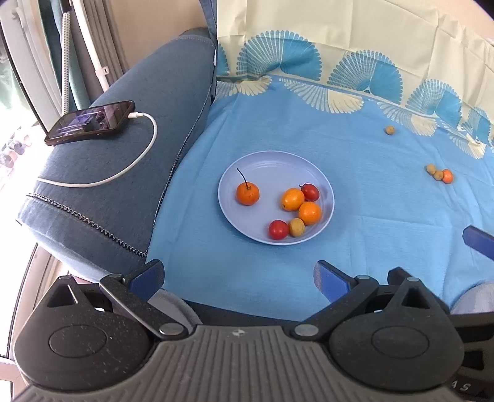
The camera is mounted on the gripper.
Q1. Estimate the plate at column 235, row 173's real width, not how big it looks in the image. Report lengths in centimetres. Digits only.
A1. 19.2

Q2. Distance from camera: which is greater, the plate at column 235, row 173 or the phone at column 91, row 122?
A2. plate

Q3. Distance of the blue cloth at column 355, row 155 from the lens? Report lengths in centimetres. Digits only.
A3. 45.2

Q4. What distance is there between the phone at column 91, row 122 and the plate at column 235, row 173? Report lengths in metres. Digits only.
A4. 0.254

